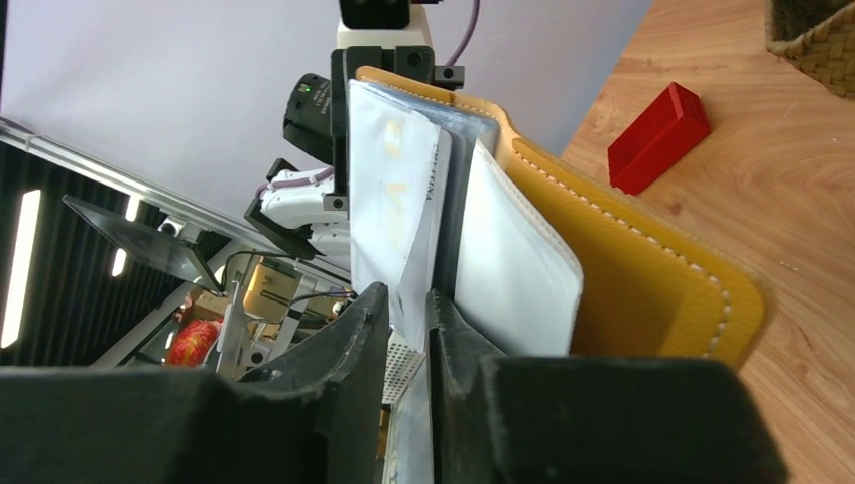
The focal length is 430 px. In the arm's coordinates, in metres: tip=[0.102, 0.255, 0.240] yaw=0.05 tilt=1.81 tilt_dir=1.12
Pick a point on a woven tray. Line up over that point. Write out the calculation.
Woven tray: at (809, 49)
Going straight down, the gripper lands at: (410, 294)
Gap right in the image ≈ 0.187 m
Gap up in the image ≈ 0.149 m
Image right, in the arm's axes = (cos(yaw), sin(yaw)) = (cos(0.05), sin(0.05)) = (0.999, 0.050)
Image up, in the arm's axes = (-sin(yaw), cos(yaw)) = (-0.050, 0.999)
Move = gap right × image right + gap up × image up = 0.187 × (0.999, 0.050) + 0.149 × (-0.050, 0.999) = (0.179, 0.158) m
Target = tip + move = (0.102, 0.255) + (0.179, 0.158) = (0.281, 0.413) m
Distance to move = √(0.179² + 0.158²) = 0.239 m
Lined up already (within 0.02 m)? 0.239 ≥ 0.02, so no
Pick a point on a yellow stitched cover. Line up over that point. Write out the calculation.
Yellow stitched cover: at (687, 289)
Going straight down, the gripper lands at: (410, 294)
Gap right in the image ≈ 0.052 m
Gap up in the image ≈ -0.060 m
Image right, in the arm's axes = (cos(yaw), sin(yaw)) = (cos(0.05), sin(0.05)) = (0.999, 0.050)
Image up, in the arm's axes = (-sin(yaw), cos(yaw)) = (-0.050, 0.999)
Move = gap right × image right + gap up × image up = 0.052 × (0.999, 0.050) + (-0.060) × (-0.050, 0.999) = (0.055, -0.057) m
Target = tip + move = (0.102, 0.255) + (0.055, -0.057) = (0.157, 0.198) m
Distance to move = √(0.055² + (-0.057)²) = 0.079 m
Lined up already (within 0.02 m)? 0.079 ≥ 0.02, so no
